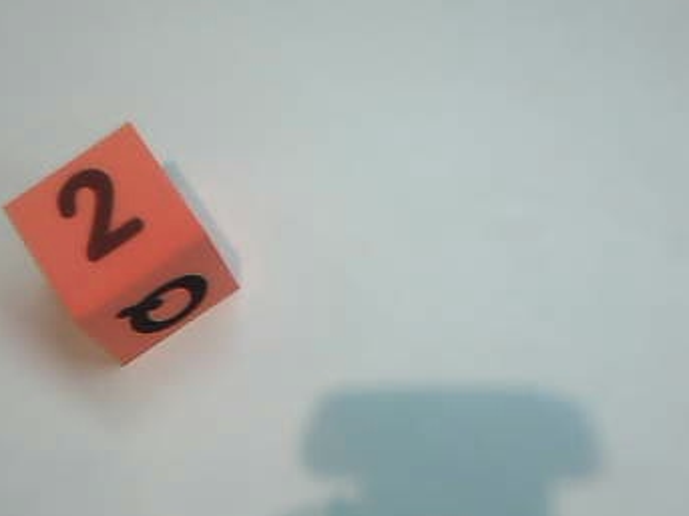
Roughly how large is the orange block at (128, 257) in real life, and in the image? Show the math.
Real size ≈ 6.7 cm
Edges: (67, 166), (176, 329)
Size in the image = √((176 − 67)² + (329 − 166)²) = 196 px
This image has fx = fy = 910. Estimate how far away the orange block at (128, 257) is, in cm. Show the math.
Distance from the camera = focal length × real size ÷ size in the image = 910 × 6.7 ÷ 196 = 31.1 cm
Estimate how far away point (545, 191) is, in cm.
31.4
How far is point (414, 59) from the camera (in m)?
0.342
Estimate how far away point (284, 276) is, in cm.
32.4
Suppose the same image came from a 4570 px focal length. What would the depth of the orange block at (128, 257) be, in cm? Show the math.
Distance from the camera = focal length × real size ÷ size in the image = 4570 × 6.7 ÷ 196 = 156.2 cm
